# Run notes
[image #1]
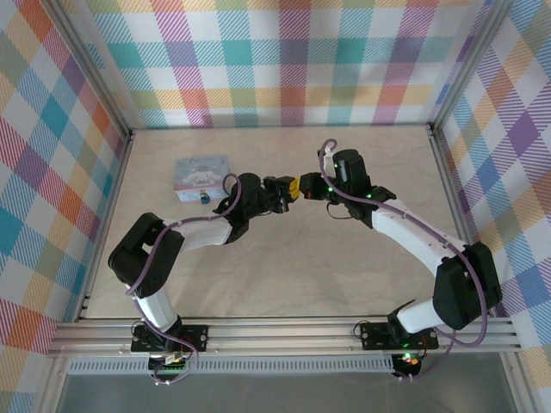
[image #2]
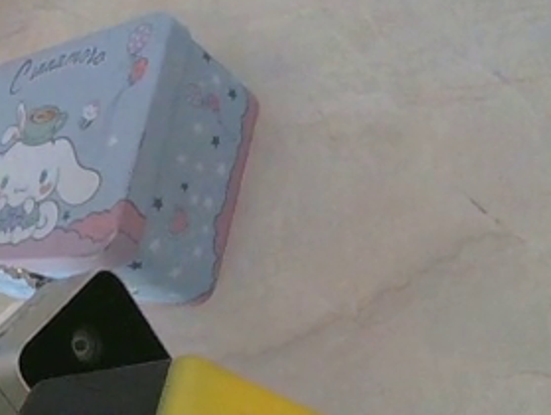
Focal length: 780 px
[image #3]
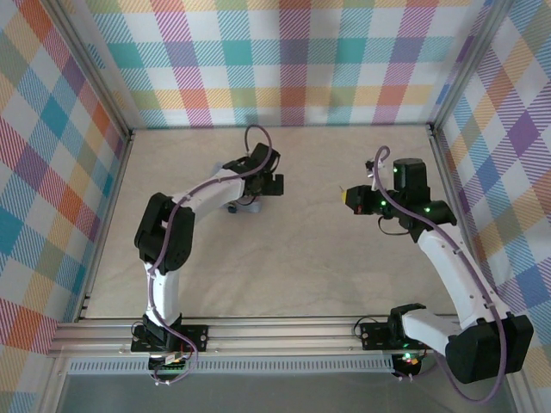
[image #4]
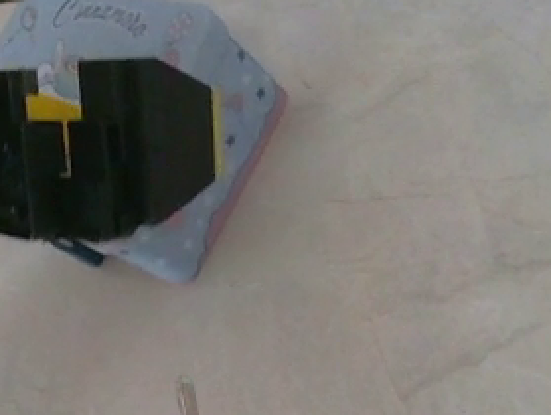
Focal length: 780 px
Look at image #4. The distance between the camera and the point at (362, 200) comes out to 39 centimetres.
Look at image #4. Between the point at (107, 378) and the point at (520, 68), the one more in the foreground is the point at (520, 68).
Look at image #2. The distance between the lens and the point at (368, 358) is 33 centimetres.
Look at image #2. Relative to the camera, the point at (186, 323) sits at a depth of 40 centimetres.
